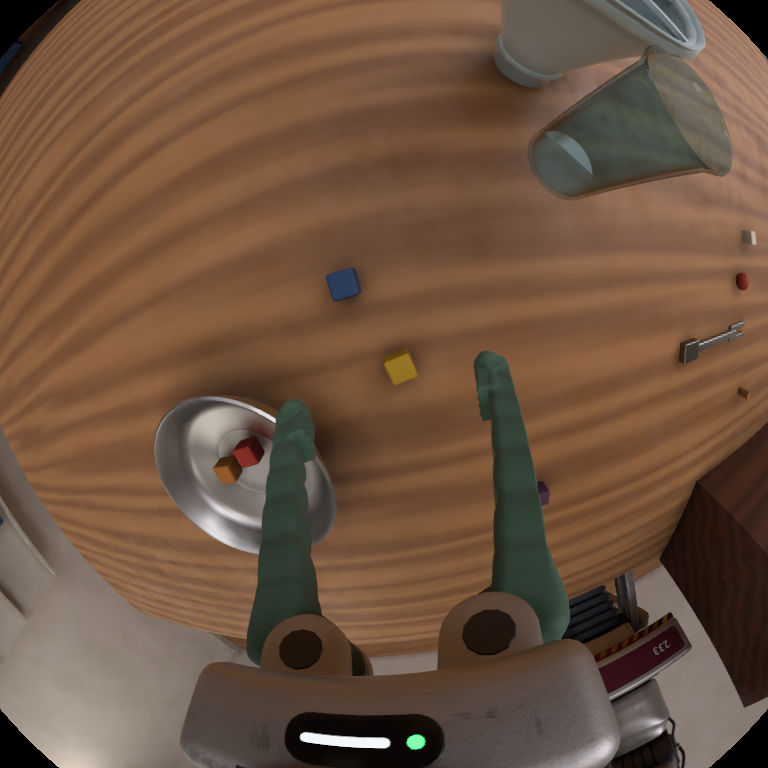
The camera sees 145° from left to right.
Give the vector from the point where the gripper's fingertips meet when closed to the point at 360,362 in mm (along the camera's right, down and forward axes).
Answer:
(-21, -21, 41)

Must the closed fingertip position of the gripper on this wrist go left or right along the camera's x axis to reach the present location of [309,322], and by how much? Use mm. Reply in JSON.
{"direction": "left", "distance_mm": 56}

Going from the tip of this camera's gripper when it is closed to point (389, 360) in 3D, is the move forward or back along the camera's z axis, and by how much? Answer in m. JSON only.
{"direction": "forward", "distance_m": 0.023}

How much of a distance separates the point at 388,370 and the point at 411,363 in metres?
0.02

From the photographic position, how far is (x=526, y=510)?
6.3 centimetres

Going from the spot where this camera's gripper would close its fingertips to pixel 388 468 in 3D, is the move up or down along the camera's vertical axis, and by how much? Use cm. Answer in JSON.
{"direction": "down", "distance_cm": 6.5}

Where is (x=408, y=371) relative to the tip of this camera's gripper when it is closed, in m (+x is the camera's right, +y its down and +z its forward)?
(0.012, -0.014, 0.025)

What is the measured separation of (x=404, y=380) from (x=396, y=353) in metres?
0.02

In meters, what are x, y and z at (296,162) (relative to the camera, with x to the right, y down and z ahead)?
(-0.060, -0.151, 0.163)

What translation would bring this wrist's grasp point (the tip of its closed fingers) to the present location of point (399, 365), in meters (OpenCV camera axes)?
(0.006, -0.018, 0.023)

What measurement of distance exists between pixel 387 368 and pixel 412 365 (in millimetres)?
16

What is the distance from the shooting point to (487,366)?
14.7 centimetres

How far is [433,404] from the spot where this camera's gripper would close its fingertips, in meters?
0.06

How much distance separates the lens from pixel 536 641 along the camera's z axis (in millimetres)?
32

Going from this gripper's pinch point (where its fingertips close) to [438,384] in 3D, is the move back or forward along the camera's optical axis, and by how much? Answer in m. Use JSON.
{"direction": "forward", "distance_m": 0.047}

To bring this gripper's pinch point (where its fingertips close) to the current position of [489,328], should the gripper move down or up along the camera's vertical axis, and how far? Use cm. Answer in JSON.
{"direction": "up", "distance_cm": 4.5}

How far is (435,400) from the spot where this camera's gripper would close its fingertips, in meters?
0.06

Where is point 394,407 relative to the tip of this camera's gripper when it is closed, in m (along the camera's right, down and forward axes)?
(0.004, 0.012, 0.054)

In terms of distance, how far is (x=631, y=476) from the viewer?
261 mm

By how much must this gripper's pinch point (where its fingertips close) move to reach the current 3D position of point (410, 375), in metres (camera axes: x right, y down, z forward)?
(0.013, -0.011, 0.026)
